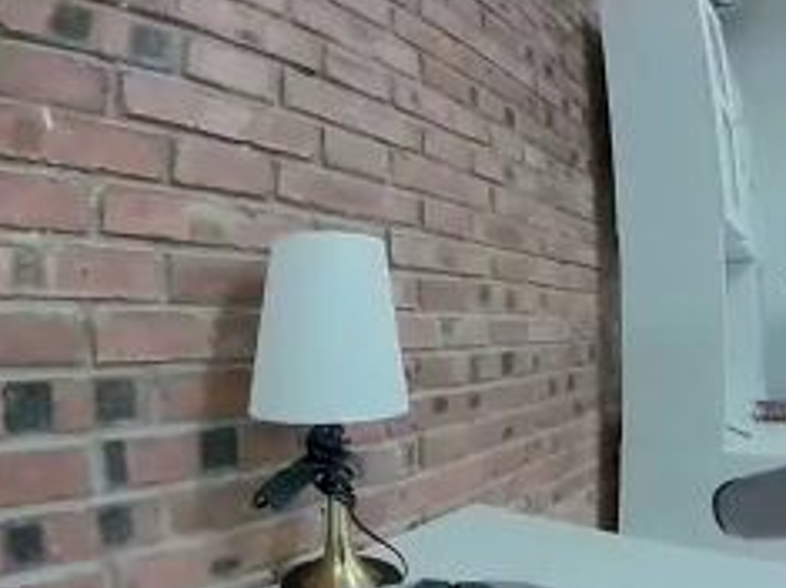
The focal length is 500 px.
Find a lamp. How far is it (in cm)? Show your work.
Location: (326, 345)
Edges: (252, 415), (396, 415)
Apparent span = 396 - 252 = 144 px
True span ≈ 13.1 cm
Distance = focal length × true span / apparent span = 500 × 13.1 / 144 = 45.5 cm
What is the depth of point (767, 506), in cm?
16.6
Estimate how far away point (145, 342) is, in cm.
43.7
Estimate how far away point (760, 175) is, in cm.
194.6
